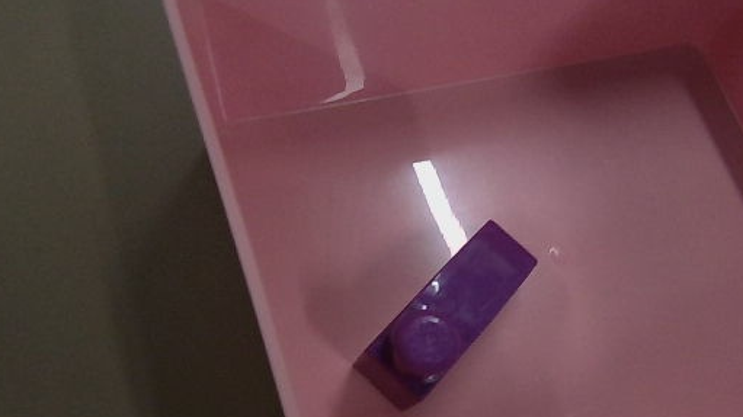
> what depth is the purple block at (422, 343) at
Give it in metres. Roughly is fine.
0.27 m
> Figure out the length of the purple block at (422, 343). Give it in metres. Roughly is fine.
0.09 m
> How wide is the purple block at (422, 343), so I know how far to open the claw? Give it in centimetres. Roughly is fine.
3 cm
